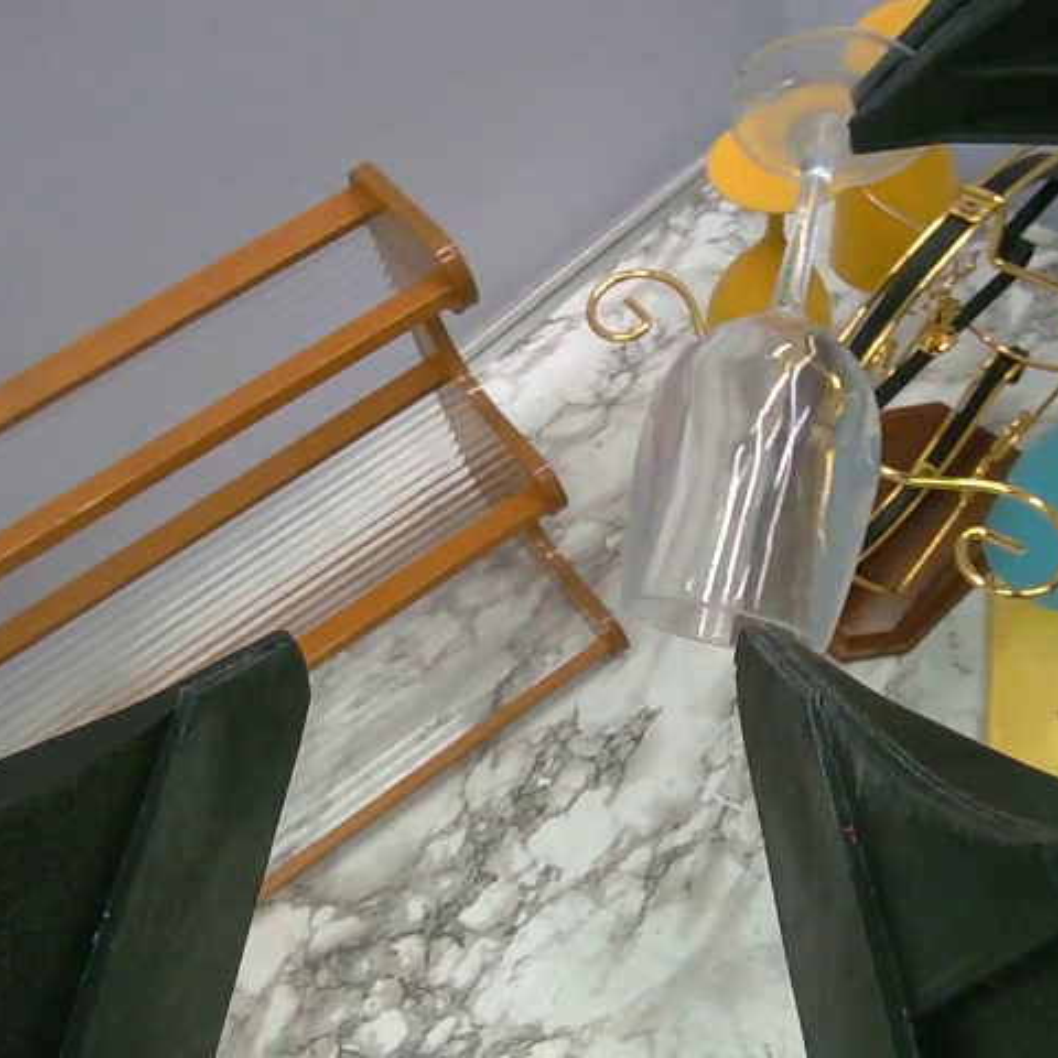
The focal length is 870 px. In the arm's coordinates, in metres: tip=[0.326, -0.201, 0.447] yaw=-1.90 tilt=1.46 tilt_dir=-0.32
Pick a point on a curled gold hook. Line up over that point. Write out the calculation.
Curled gold hook: pixel (594, 298)
Where the gripper would land: (652, 969)
Offset right in the picture ≈ 0.003 m
Offset up in the picture ≈ 0.273 m
Picture right, in the arm's axes = (cos(yaw), sin(yaw)) = (cos(-1.90), sin(-1.90)) = (-0.323, -0.946)
Picture up, in the arm's axes = (-sin(yaw), cos(yaw)) = (0.946, -0.323)
Move = offset right * picture right + offset up * picture up = 0.003 * (-0.323, -0.946) + 0.273 * (0.946, -0.323) = (0.257, -0.091) m
Goal = tip + move = (0.326, -0.201) + (0.257, -0.091) = (0.583, -0.292) m
Length of the move = sqrt(0.257^2 + (-0.091)^2) = 0.273 m
Lined up to begin with (within 0.02 m)? 0.273 >= 0.02, so no
